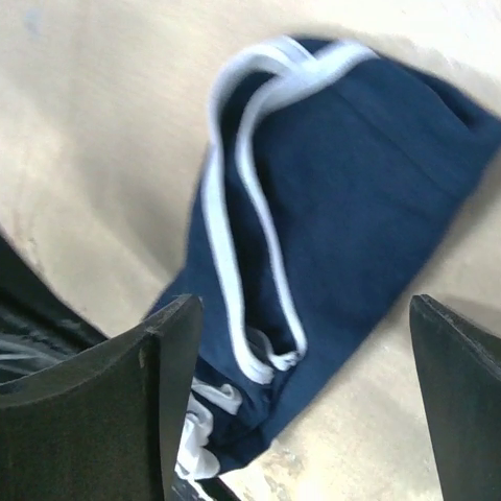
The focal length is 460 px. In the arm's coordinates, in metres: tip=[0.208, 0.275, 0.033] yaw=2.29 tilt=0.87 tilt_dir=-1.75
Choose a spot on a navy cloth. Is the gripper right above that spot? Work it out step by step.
Navy cloth: pixel (374, 151)
Spot straight below the gripper: (342, 286)
Offset right in the picture ≈ 0.011 m
Offset up in the picture ≈ 0.049 m
Picture right, in the arm's axes = (cos(yaw), sin(yaw)) = (cos(2.29), sin(2.29)) = (-0.659, 0.752)
Picture up, in the arm's axes = (-sin(yaw), cos(yaw)) = (-0.752, -0.659)
Move = offset right * picture right + offset up * picture up = 0.011 * (-0.659, 0.752) + 0.049 * (-0.752, -0.659) = (-0.044, -0.024) m
Target = tip + move = (0.208, 0.275) + (-0.044, -0.024) = (0.164, 0.251) m
Distance to move = sqrt((-0.044)^2 + (-0.024)^2) = 0.050 m
Lined up (within 0.02 m)? 0.050 >= 0.02, so no
